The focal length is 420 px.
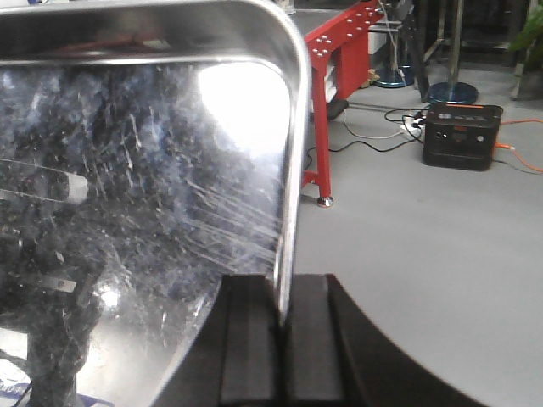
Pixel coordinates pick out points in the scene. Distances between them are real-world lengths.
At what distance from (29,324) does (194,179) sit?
108 mm

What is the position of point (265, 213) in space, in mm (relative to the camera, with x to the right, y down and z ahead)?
(-2, 9, 157)

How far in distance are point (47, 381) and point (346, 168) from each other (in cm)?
202.5

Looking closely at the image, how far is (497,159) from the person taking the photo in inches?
82.18

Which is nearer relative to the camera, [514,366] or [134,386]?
[134,386]

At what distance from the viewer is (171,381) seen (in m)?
0.07

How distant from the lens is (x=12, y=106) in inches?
8.10

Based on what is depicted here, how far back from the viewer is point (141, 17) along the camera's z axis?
17.0cm

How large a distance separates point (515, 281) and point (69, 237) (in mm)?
1649

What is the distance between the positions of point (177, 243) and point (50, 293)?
0.237 ft

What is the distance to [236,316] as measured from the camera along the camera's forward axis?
9.2cm

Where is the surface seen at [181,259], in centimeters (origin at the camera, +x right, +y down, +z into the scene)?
(-3.7, 2.8, 17.1)

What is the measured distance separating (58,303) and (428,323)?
1.40 meters

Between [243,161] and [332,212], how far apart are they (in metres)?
1.76

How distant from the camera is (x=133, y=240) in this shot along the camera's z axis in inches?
7.15

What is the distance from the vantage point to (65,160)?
199mm

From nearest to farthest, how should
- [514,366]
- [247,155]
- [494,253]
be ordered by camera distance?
[247,155], [514,366], [494,253]

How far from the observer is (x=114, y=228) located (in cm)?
18.5

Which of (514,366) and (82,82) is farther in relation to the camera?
(514,366)

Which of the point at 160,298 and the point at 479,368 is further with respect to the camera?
the point at 479,368

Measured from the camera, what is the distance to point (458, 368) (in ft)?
4.18

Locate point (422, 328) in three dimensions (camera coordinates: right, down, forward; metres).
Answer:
(0.490, 0.453, 1.376)

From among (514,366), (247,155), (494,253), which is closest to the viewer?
(247,155)
